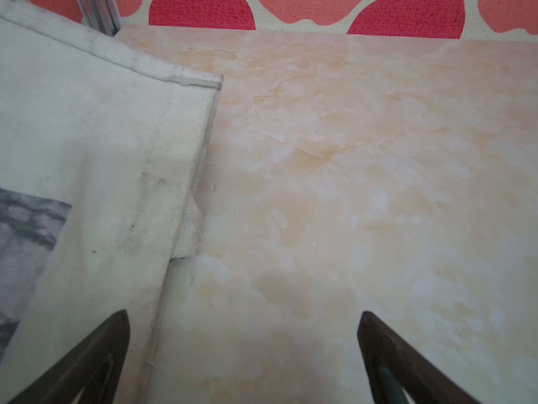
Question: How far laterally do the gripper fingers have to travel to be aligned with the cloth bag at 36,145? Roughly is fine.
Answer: Roughly 10 centimetres to the left for the cloth bag at 36,145.

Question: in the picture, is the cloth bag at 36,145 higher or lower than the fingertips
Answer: In the picture, the cloth bag at 36,145 appears higher than the fingertips.

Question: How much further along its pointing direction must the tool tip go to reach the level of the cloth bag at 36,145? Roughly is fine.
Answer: Close to 5 centimetres.

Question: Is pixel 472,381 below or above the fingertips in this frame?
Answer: In the frame, pixel 472,381 is below the fingertips.

